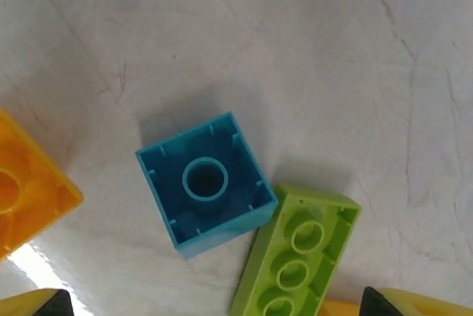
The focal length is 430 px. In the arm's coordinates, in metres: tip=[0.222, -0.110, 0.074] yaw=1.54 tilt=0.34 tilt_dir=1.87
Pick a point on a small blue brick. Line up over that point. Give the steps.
Small blue brick: pixel (205, 184)
Going straight down, the gripper lands at: (181, 241)
Gap right in the picture ~ 0.011 m
Gap up in the picture ~ 0.010 m
Picture right, in the arm's axes = (cos(yaw), sin(yaw)) = (cos(1.54), sin(1.54)) = (0.031, 1.000)
Picture up, in the arm's axes = (-sin(yaw), cos(yaw)) = (-1.000, 0.031)
Move = gap right * picture right + gap up * picture up = 0.011 * (0.031, 1.000) + 0.010 * (-1.000, 0.031) = (-0.010, 0.011) m
New position = tip + move = (0.222, -0.110) + (-0.010, 0.011) = (0.212, -0.099) m
Distance to move = sqrt((-0.010)**2 + 0.011**2) = 0.015 m
Lined up before the move (within 0.02 m)? 0.015 < 0.02, so yes
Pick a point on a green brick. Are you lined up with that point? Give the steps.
Green brick: pixel (295, 266)
Going straight down, the gripper lands at: (181, 241)
Gap right in the picture ~ 0.048 m
Gap up in the picture ~ -0.032 m
Picture right, in the arm's axes = (cos(yaw), sin(yaw)) = (cos(1.54), sin(1.54)) = (0.031, 1.000)
Picture up, in the arm's axes = (-sin(yaw), cos(yaw)) = (-1.000, 0.031)
Move = gap right * picture right + gap up * picture up = 0.048 * (0.031, 1.000) + (-0.032) * (-1.000, 0.031) = (0.033, 0.047) m
New position = tip + move = (0.222, -0.110) + (0.033, 0.047) = (0.255, -0.063) m
Distance to move = sqrt(0.033**2 + 0.047**2) = 0.057 m
Lined up (within 0.02 m)? 0.057 >= 0.02, so no
